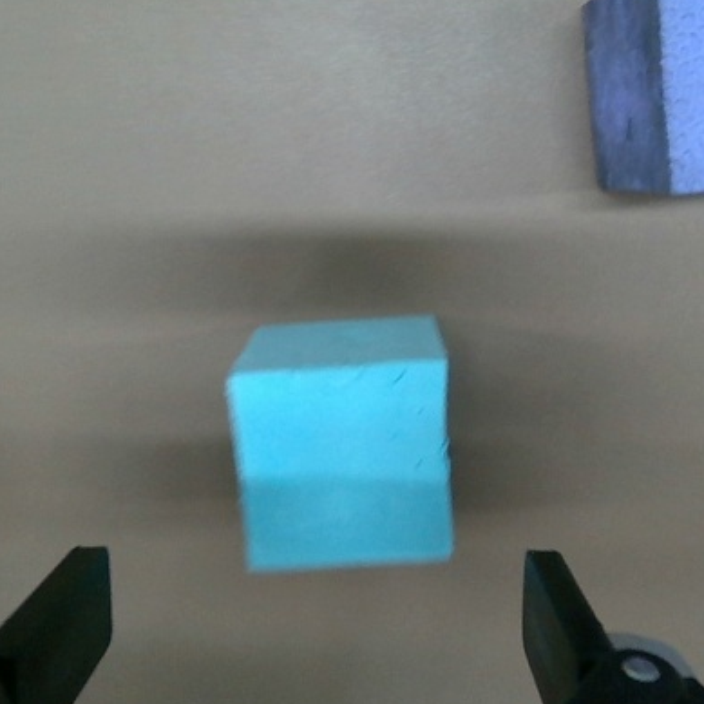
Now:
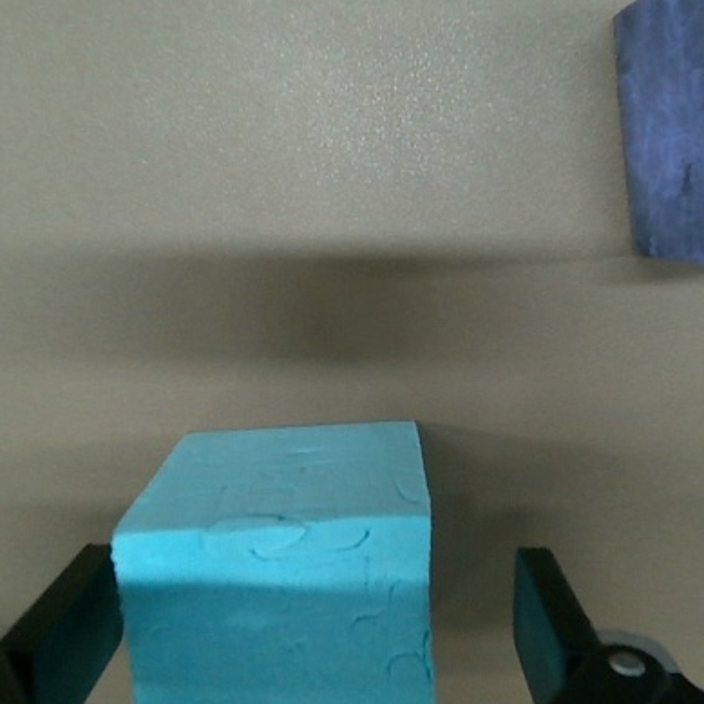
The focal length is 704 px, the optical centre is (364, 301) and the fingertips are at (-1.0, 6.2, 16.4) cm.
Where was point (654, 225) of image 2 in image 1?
[610, 163]
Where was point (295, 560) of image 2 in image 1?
[355, 391]
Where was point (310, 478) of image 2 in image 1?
[358, 346]
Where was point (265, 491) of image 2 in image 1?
[328, 351]
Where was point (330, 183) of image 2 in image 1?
[368, 134]
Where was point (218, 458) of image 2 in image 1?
[290, 337]
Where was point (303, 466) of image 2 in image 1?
[352, 340]
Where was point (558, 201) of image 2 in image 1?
[540, 147]
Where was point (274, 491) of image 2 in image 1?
[335, 351]
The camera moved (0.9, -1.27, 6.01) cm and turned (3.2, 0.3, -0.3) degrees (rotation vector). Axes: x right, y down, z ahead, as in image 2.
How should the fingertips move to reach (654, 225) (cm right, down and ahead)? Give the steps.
Match in image 1: (610, 163)
Lens distortion: small
Corrected for the turn = (610, 163) rotated by (-3.2, -0.3, 0.3) degrees = (604, 205)
Disparity in x = 604 - 654 = -50 px
Pixels from centre = 604 - 364 = 240 px
Depth = (focal length * move right - pixels from centre * move ahead) / disparity = (704 * 0.9 - 240 * 6.01) / (-50) = (633.6 - 1442.4) / (-50) = -808.8 / (-50) = 16.2 cm
Right of the camera = (x - centre x) * depth / focal length = (654 - 364) * 16.2 / 704 = 6.7 cm
Down from the camera = (y - centre y) * depth / focal length = (225 - 301) * 16.2 / 704 = -1.7 cm
From the fingertips = (right, down, depth) - fingertips = (6.7, -1.7, 16.2) - (-1.0, 6.2, 16.4) = (7.7, -7.9, -0.2) cm
Is that point where the fingertips would close? no
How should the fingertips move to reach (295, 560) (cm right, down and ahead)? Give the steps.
Match in image 1: (355, 391)
Lens distortion: small
Corrected for the turn = (355, 391) rotated by (-3.2, -0.3, 0.3) degrees = (351, 431)
Disparity in y = 431 - 560 = -129 px
Pixels from centre = 431 - 301 = 130 px
Depth = (focal length * move down - pixels from centre * move ahead) / disparity = (704 * (-1.27) - 130 * 6.01) / (-129) = (-894.08 - 781.3) / (-129) = -1675.38 / (-129) = 13.0 cm
Right of the camera = (x - centre x) * depth / focal length = (295 - 364) * 13.0 / 704 = -1.3 cm
Down from the camera = (y - centre y) * depth / focal length = (560 - 301) * 13.0 / 704 = 4.8 cm
From the fingertips = (right, down, depth) - fingertips = (-1.3, 4.8, 13.0) - (-1.0, 6.2, 16.4) = (-0.3, -1.4, -3.4) cm
Is that point where the fingertips would close? maybe
